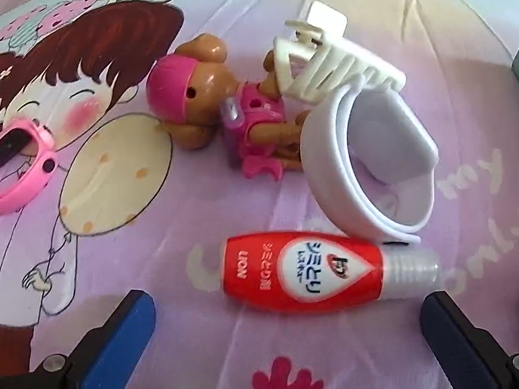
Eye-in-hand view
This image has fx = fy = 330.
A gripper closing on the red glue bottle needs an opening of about 1.0 inches.
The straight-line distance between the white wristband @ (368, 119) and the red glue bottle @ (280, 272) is 2.5 inches.
